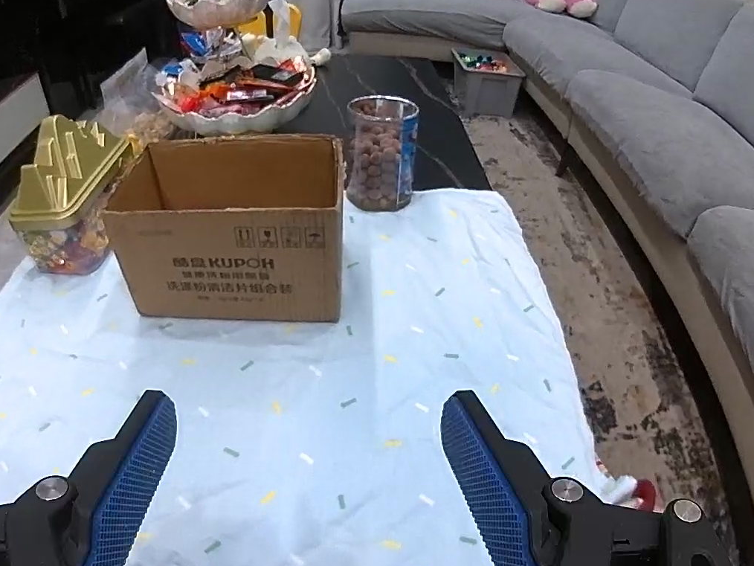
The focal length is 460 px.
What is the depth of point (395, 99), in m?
0.624
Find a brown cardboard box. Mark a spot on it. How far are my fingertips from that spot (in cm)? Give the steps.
Where the fingertips would meet: at (313, 397), depth ≈ 12.9 cm
Brown cardboard box: at (217, 227), depth ≈ 41.4 cm
Forward = object depth − fingertip depth = 41.4 − 12.9 = 28.5 cm
Right of the fingertips ≈ -8.5 cm
Down from the fingertips ≈ -7.6 cm
Total distance = √(forward² + right² + down²) = √(28.5² + (-8.5)² + (-7.6)²) = 30.7 cm
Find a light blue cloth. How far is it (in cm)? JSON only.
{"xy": [308, 489], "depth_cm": 36.3}
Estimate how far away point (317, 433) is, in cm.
40.3
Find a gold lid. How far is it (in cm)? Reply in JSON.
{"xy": [80, 156], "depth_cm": 55.7}
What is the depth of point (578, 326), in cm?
96.2
